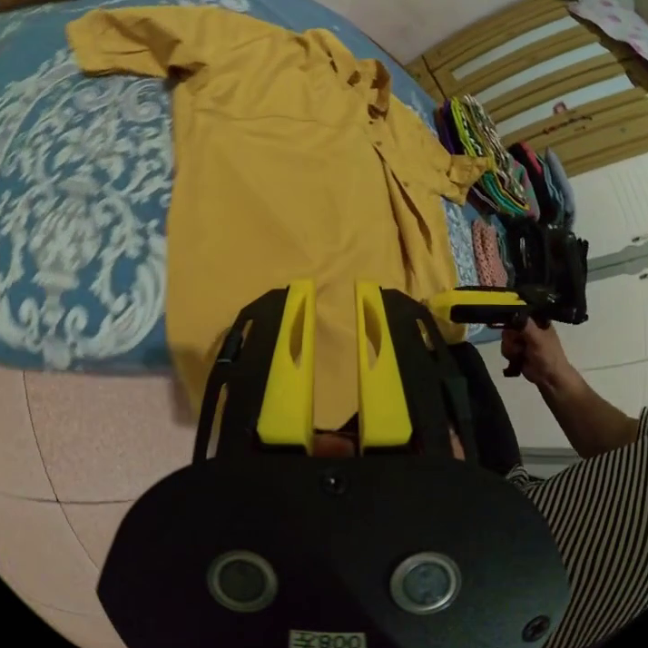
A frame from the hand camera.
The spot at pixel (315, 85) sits 376 millimeters from the camera.
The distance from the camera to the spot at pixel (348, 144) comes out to 411 millimeters.
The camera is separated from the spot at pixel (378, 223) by 440 millimeters.
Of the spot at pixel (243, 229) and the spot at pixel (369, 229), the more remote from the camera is the spot at pixel (369, 229).
